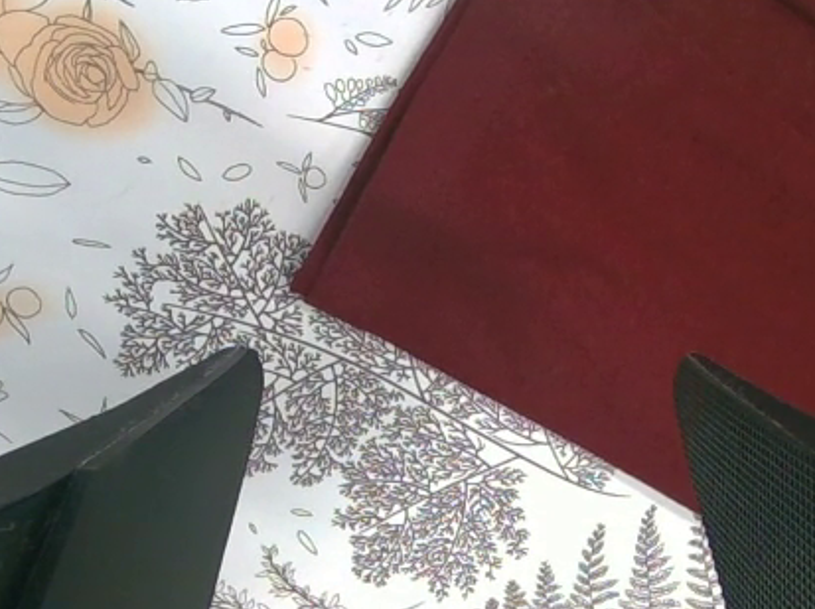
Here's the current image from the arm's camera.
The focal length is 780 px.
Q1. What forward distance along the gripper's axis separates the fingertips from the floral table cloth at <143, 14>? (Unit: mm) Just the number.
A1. 90

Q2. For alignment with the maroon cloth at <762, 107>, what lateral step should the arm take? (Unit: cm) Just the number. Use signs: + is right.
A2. 8.6

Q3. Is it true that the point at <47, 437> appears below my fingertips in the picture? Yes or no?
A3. yes

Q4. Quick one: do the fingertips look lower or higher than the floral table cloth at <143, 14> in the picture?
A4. lower

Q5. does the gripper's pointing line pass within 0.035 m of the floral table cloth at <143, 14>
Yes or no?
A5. no

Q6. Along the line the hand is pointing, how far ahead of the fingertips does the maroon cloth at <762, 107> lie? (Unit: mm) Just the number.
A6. 100

